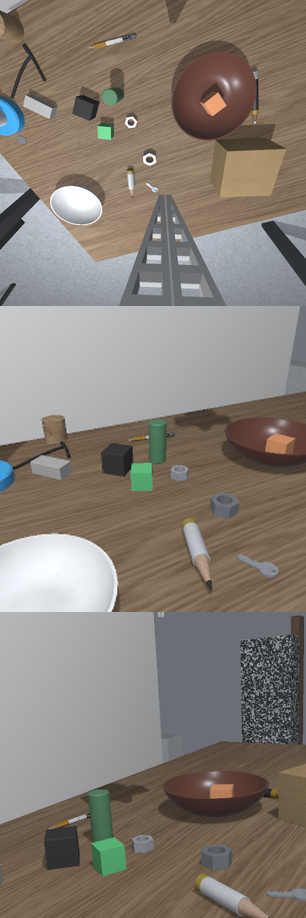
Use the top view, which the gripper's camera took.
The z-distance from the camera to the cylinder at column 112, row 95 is 29 centimeters.
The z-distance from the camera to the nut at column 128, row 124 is 37 centimeters.
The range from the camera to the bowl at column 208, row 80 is 34 centimeters.
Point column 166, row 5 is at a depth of 29 centimeters.
